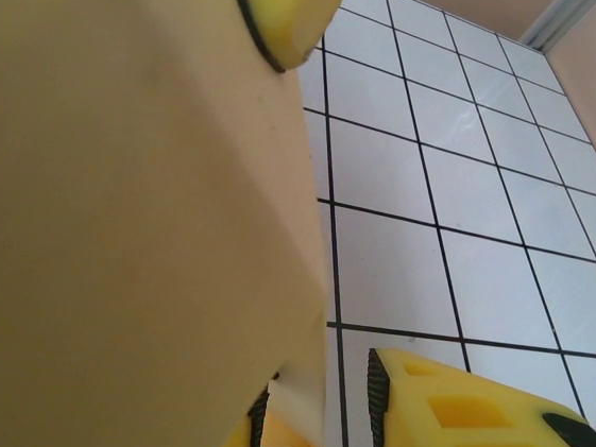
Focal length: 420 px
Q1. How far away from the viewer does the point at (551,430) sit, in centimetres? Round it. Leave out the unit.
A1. 6

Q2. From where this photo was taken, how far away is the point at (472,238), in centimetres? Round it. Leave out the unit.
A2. 37

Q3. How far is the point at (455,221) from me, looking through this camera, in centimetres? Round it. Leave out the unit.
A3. 37

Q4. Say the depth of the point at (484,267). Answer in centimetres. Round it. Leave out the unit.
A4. 36

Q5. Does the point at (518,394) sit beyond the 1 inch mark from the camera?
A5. Yes

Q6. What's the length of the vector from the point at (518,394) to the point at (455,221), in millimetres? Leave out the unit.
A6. 323

